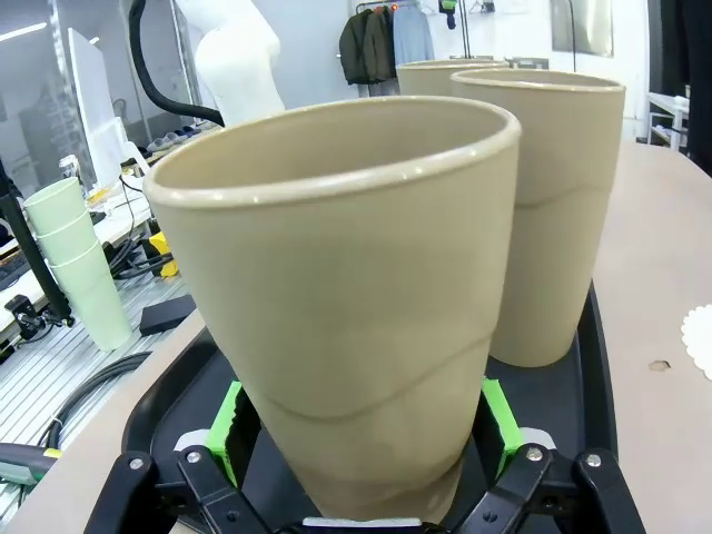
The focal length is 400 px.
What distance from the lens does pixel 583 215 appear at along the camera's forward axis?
161mm

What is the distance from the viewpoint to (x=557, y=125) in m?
0.137

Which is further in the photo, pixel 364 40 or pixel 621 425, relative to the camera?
pixel 364 40

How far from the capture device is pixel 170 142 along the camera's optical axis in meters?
2.657

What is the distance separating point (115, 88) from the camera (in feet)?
7.697

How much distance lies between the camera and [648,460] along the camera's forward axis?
15.3 cm

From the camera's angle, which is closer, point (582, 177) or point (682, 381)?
point (582, 177)

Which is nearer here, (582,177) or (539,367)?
(582,177)

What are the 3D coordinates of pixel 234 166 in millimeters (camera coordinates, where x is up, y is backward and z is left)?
(31, -107, 36)

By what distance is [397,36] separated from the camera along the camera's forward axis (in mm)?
3174

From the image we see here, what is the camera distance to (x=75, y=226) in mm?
425

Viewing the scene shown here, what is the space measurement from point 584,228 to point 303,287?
0.510ft

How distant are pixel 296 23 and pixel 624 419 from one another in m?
4.211

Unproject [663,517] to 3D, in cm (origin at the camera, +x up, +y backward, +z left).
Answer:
(-11.2, -12.4, -14.1)

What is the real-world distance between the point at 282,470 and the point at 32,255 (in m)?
0.461

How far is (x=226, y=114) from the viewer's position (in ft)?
1.968

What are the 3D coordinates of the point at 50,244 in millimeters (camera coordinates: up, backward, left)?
(43, -409, 399)

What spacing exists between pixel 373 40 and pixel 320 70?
2.235 ft

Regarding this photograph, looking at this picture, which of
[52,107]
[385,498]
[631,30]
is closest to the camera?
[385,498]

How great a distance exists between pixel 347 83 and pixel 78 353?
3.622m

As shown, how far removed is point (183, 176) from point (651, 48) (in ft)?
13.126

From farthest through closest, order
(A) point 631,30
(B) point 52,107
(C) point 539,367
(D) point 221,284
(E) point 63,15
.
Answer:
(A) point 631,30, (B) point 52,107, (E) point 63,15, (C) point 539,367, (D) point 221,284

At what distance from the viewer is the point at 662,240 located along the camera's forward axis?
12.42 inches
